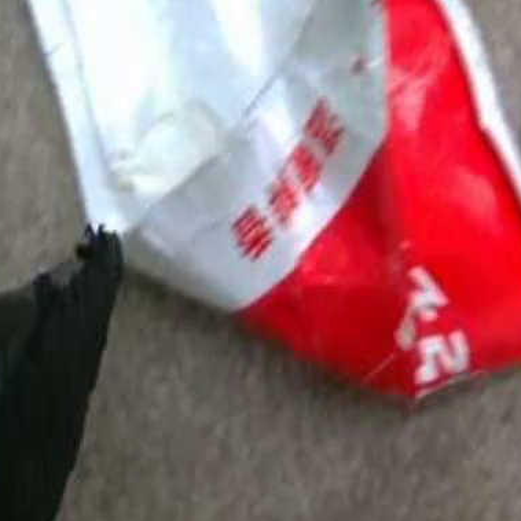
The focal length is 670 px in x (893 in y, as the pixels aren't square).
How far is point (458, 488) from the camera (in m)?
0.155
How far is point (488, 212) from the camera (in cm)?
15.8
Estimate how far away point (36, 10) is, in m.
0.149
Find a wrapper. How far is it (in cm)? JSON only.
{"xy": [294, 124], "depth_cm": 12.4}
